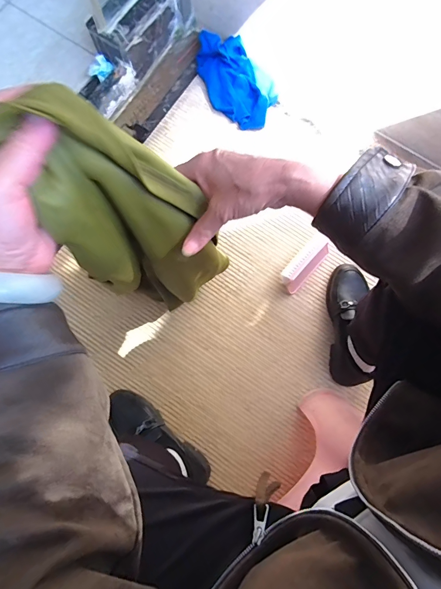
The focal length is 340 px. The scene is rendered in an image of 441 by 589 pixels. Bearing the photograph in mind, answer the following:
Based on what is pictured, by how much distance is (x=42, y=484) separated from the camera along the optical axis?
0.196 m

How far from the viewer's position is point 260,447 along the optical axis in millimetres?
672

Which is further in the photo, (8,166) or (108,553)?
(108,553)

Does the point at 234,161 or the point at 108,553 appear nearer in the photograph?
the point at 108,553

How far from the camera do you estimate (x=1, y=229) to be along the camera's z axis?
0.649 ft

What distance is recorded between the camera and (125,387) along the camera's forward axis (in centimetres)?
66.4

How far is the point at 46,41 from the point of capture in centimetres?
85.8

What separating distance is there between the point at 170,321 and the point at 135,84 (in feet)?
1.906

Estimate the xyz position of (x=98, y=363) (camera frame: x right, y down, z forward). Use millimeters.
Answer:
(-237, 133, 664)

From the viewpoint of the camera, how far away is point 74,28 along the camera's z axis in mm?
859

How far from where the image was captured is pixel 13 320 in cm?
21.0

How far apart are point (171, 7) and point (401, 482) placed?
1.007 metres

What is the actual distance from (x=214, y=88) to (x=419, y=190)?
0.704 m

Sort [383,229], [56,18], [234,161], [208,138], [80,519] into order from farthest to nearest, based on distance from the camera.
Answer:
1. [56,18]
2. [208,138]
3. [234,161]
4. [383,229]
5. [80,519]

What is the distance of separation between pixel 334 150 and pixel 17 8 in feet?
2.958

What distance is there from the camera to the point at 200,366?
0.694 m

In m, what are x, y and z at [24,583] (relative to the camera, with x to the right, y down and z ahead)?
(-0.100, 0.148, 0.175)

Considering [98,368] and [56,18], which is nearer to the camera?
[98,368]

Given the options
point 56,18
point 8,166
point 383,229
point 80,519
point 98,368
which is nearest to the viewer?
point 8,166

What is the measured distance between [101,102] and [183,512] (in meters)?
0.790

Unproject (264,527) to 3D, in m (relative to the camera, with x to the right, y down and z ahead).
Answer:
(0.042, 0.220, 0.324)

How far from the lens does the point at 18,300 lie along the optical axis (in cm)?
21.3

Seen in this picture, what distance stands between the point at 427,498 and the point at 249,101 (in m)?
0.807
